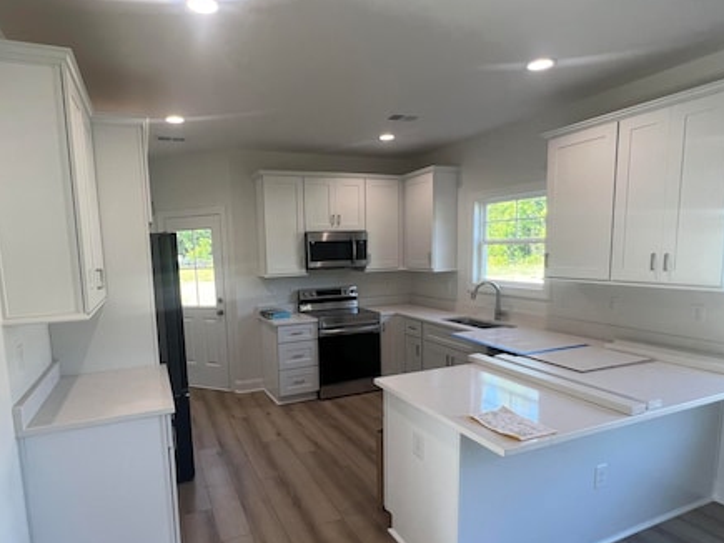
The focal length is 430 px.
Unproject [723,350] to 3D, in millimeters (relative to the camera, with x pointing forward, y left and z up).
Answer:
(2703, -2065, -479)

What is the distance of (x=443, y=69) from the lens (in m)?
2.71

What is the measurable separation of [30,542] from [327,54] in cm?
273

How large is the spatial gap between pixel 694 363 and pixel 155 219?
4.67 m

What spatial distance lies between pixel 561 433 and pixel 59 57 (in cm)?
243

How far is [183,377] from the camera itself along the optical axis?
9.15 ft

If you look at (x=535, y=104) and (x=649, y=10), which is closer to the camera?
(x=649, y=10)

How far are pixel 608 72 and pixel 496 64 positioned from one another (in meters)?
0.80

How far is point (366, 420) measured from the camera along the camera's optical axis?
3.86m

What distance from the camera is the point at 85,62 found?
7.43ft

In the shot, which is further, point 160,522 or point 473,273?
point 473,273

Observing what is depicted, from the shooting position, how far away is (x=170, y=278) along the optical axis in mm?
2721

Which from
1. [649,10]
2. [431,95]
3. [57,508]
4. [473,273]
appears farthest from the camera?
[473,273]

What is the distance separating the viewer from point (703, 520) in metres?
2.58

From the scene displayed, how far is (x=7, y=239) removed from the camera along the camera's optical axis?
5.17ft

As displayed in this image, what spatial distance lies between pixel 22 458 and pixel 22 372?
395 millimetres

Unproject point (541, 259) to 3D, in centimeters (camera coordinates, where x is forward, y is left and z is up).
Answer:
(395, -153, 8)

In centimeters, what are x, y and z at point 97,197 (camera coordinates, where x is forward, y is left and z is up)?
(234, 152, 41)

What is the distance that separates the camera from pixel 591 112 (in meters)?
3.44

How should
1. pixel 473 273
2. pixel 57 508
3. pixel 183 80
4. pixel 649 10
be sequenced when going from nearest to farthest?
pixel 57 508 → pixel 649 10 → pixel 183 80 → pixel 473 273

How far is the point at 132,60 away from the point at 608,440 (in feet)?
10.4

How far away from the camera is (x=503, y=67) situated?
2.74 metres

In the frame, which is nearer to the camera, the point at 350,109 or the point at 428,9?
the point at 428,9
